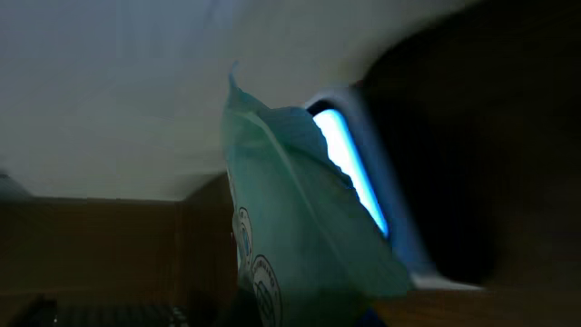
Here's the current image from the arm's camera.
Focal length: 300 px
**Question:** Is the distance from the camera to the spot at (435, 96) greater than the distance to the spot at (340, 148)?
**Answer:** yes

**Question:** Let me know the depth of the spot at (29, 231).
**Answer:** The spot at (29, 231) sits about 27.8 inches away.

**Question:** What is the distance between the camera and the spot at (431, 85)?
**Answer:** That's 7.8 inches.

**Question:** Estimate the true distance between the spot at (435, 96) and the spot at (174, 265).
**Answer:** The distance is about 31.9 inches.

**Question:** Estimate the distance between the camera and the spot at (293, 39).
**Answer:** Depth: 7.7 inches.

